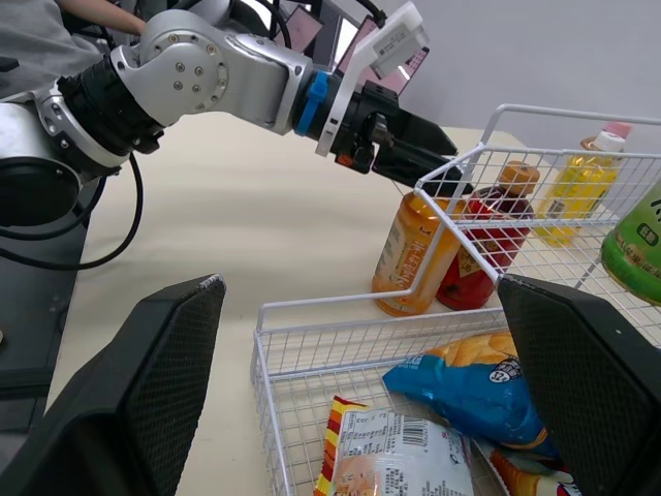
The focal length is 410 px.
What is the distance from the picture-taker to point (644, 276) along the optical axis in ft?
0.744

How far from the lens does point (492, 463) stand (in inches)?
10.16

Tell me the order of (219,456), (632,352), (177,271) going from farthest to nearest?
1. (177,271)
2. (219,456)
3. (632,352)

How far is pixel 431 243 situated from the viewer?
1.059 feet

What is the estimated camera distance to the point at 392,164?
309 millimetres

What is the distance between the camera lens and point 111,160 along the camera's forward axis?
0.287 meters

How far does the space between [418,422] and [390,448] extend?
0.027 meters

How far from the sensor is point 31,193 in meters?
0.262

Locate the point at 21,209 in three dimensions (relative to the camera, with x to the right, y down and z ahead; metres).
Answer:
(-0.208, -0.027, 0.268)

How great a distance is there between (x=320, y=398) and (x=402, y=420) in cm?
6.9

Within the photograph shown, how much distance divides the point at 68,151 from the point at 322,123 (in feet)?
0.575

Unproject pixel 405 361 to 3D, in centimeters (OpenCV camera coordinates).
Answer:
(5.8, 8.7, 31.5)

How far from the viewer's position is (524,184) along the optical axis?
0.339 meters

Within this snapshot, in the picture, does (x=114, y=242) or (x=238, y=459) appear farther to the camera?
(x=114, y=242)

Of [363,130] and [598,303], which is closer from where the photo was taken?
[598,303]

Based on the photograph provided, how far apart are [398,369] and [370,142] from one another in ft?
0.572

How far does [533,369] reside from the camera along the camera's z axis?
85mm

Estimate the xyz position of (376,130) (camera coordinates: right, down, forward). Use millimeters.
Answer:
(31, -83, 280)

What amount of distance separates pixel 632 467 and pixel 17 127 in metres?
0.332

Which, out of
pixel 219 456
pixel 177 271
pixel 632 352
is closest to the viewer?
pixel 632 352

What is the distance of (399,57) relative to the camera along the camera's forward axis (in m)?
0.277

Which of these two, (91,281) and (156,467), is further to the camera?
(91,281)

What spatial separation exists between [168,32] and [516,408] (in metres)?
0.304
